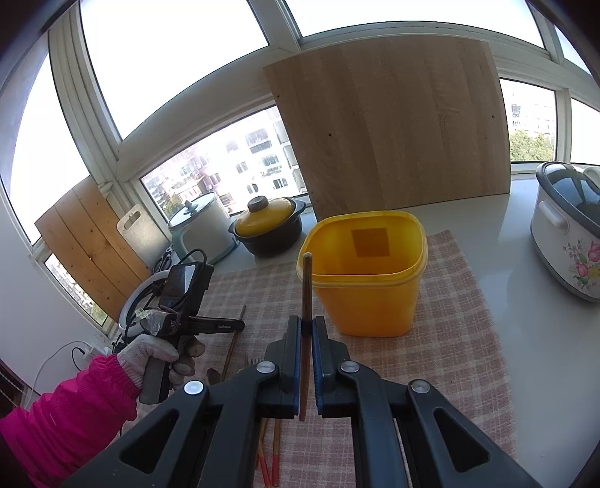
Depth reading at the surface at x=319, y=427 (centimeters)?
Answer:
24 cm
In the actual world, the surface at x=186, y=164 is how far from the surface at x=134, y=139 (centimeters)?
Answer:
22 cm
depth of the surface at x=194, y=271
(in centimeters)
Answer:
29 cm
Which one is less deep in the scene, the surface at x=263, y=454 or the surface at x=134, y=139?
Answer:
the surface at x=263, y=454
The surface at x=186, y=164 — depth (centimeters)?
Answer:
65 cm
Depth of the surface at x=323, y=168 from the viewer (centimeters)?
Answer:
49 cm
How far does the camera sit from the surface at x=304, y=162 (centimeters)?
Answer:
49 cm
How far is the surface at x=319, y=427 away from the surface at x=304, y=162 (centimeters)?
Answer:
50 cm
